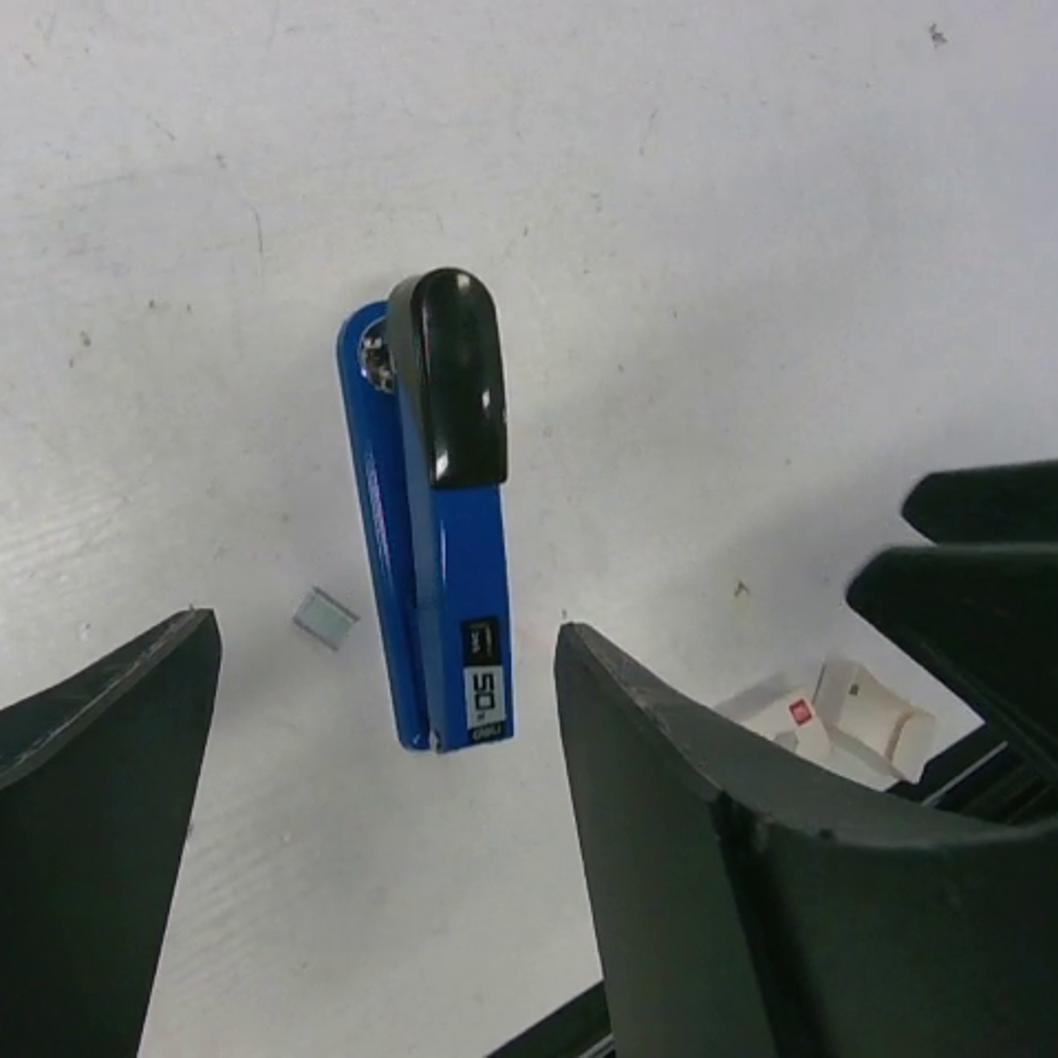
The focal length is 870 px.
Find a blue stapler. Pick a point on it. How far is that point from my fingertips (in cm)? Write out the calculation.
Where the fingertips would meet: at (382, 638), depth ~ 14.9 cm
Blue stapler: at (419, 353), depth ~ 24.6 cm
Forward = object depth - fingertip depth = 24.6 - 14.9 = 9.7 cm
Right of the fingertips ~ 0.7 cm
Down from the fingertips ~ -6.9 cm
Straight-line distance = sqrt(forward**2 + right**2 + down**2) = sqrt(9.7**2 + 0.7**2 + (-6.9)**2) = 11.9 cm
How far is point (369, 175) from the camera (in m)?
0.308
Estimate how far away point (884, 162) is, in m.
0.408
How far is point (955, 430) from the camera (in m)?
0.407
